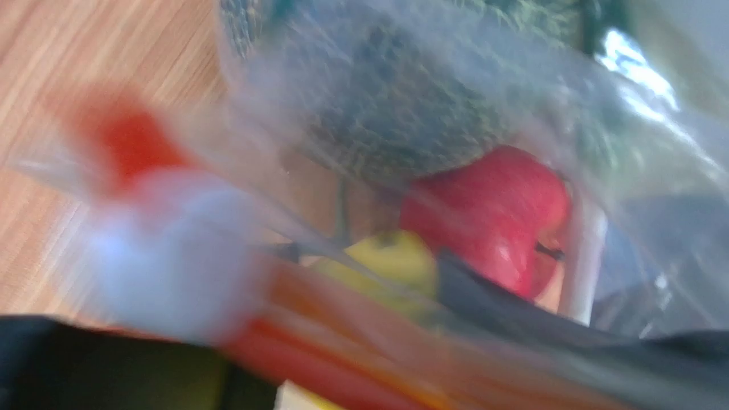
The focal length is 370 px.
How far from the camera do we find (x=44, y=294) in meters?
0.181

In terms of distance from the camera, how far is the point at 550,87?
195 mm

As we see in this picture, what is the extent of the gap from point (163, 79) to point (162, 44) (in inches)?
0.64

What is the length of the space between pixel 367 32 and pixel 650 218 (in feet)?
0.615

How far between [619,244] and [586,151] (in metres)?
0.059

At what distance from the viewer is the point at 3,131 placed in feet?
0.547

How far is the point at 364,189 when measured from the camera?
0.191 meters

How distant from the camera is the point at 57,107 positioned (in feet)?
0.557

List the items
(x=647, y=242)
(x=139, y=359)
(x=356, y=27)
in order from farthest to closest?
(x=647, y=242) → (x=356, y=27) → (x=139, y=359)

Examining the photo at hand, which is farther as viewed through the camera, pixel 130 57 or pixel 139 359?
pixel 130 57

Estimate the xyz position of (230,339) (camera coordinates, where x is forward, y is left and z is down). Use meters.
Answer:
(0.068, 0.026, 0.024)

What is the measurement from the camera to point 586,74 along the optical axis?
188mm

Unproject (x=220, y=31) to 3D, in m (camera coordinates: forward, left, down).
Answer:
(0.180, 0.073, -0.087)

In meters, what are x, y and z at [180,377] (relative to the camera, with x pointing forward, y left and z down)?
(0.051, 0.026, 0.024)

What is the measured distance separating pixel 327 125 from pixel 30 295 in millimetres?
168

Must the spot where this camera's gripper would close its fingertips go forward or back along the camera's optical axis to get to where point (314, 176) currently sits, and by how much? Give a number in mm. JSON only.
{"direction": "forward", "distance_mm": 47}

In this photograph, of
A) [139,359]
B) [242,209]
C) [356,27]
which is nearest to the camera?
[139,359]

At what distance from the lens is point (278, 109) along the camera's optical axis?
0.186 metres

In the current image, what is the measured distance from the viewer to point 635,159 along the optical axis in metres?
0.197

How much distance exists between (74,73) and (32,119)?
0.093 ft

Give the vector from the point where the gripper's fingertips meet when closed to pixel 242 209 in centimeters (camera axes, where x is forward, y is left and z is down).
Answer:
(4.1, 6.5, -1.9)

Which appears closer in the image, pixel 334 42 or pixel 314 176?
pixel 334 42

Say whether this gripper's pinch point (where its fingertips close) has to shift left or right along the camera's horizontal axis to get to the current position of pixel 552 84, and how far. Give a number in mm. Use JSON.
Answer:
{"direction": "right", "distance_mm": 98}

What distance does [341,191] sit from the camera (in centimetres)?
19.6

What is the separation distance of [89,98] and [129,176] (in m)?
0.040

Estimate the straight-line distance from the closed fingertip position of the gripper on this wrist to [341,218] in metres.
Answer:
0.052

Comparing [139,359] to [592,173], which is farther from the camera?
[592,173]
